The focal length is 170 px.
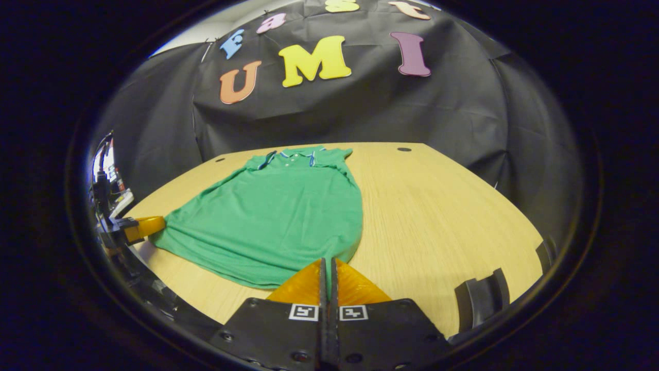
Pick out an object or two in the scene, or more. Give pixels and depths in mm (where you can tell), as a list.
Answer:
- green polo shirt [277,211]: 273 mm
- dark curved holder [481,299]
- wooden table [437,217]: 212 mm

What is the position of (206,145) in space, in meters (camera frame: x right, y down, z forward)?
(-0.785, -0.411, 0.836)

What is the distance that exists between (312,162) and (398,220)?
0.318 m

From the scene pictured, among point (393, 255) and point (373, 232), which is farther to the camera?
point (373, 232)

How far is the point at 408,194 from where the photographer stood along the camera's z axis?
27.9 centimetres

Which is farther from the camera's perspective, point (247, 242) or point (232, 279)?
point (247, 242)

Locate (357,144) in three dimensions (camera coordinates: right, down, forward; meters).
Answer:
(0.122, -0.262, 0.648)

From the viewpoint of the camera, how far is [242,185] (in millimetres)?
385

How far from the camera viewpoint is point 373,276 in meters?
0.150

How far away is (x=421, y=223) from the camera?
207 millimetres

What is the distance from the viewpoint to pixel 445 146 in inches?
24.38

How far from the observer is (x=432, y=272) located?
138 millimetres

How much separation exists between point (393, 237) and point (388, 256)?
0.035 m

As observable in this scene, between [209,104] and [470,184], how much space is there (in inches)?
50.20

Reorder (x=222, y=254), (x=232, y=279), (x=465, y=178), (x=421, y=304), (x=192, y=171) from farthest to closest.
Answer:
(x=192, y=171) → (x=465, y=178) → (x=222, y=254) → (x=232, y=279) → (x=421, y=304)

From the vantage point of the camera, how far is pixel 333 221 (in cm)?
23.6

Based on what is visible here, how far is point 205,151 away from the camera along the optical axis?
86.0 cm

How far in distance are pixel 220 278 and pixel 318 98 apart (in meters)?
0.800
